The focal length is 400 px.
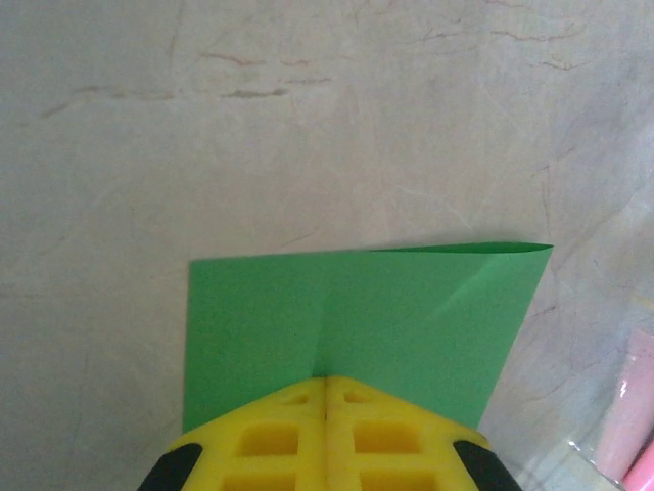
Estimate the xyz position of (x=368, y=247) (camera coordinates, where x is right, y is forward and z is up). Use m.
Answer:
(0.010, 0.083, 0.000)

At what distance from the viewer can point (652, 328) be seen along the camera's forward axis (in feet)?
0.678

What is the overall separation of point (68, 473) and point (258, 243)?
2.02 inches

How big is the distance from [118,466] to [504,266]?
0.103 meters

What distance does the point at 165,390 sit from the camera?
0.072 metres

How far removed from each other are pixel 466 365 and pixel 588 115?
7.8 cm

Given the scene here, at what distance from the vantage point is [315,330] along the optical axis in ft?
0.280

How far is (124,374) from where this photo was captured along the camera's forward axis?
0.219ft

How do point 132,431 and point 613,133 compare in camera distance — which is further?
point 613,133

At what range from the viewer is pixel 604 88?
10.3 centimetres

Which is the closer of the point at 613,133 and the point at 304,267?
the point at 304,267

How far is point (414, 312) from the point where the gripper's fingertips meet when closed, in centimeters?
3.0

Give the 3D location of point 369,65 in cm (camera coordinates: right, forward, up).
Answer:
(0.8, 6.7, 3.0)

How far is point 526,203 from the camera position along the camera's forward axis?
106 millimetres

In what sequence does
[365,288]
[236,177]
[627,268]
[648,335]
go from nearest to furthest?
[236,177], [365,288], [627,268], [648,335]

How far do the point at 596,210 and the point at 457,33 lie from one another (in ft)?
0.284

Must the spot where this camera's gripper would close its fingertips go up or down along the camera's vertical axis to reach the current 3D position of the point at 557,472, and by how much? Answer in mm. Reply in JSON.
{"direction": "down", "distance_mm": 90}

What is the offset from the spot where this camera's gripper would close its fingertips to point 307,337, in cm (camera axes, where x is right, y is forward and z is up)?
(-0.4, -0.8, 1.6)

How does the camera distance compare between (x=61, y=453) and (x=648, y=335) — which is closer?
(x=61, y=453)

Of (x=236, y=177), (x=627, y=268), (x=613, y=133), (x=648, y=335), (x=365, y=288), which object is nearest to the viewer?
(x=236, y=177)

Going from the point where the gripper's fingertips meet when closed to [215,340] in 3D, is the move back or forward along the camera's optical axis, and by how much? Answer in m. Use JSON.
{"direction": "back", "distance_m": 0.020}

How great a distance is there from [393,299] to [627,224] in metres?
0.107

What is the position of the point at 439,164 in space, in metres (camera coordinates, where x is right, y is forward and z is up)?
(0.025, 0.084, 0.017)

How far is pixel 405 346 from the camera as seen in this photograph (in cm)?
10.4

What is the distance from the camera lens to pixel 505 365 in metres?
0.137

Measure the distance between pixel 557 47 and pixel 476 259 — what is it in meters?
0.051

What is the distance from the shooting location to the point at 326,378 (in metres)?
0.087
